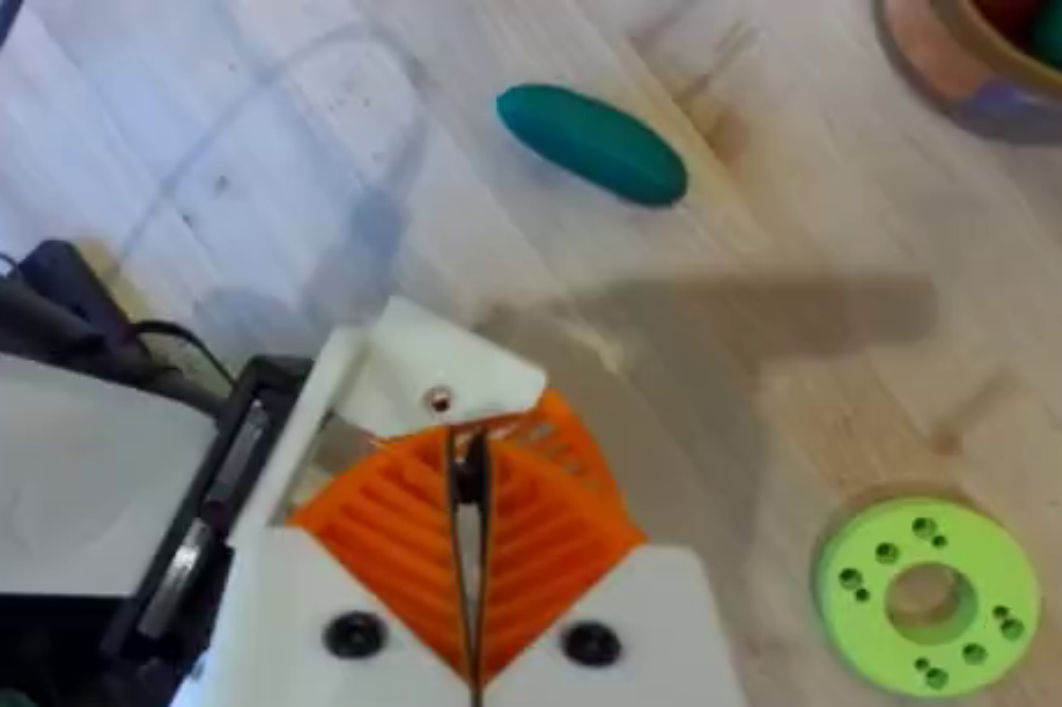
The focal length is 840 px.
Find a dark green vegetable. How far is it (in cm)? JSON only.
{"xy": [589, 139], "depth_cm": 36.6}
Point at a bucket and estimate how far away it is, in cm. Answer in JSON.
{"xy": [1016, 56], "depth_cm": 27.3}
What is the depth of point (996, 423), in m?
0.377
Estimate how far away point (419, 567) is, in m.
0.155
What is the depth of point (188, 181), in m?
0.437
